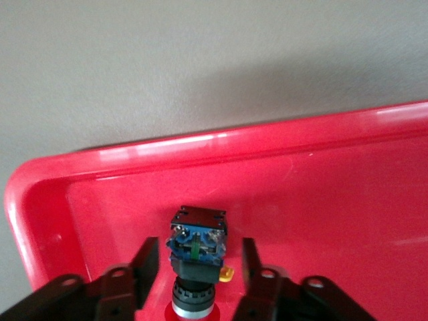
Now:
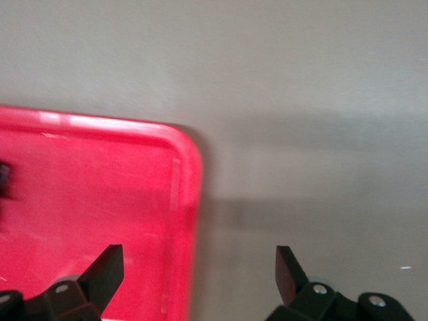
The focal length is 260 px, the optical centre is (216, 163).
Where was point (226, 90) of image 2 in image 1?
out of view
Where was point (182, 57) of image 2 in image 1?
out of view
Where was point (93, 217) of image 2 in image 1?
[358, 258]
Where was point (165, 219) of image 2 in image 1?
out of view
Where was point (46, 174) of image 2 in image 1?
[283, 212]
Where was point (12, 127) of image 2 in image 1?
[229, 156]
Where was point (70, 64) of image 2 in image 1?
[303, 39]
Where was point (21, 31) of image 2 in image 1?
[223, 12]
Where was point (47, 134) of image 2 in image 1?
[281, 155]
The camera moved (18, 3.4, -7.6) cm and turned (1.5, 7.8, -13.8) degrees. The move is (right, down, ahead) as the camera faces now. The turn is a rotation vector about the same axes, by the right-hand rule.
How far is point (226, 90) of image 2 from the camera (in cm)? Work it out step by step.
Same point in image 1: out of view, so can't triangulate
Depth by eye ≈ 23.8 cm
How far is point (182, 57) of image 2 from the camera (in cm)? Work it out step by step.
Same point in image 1: out of view, so can't triangulate
Depth by eye ≈ 23.4 cm
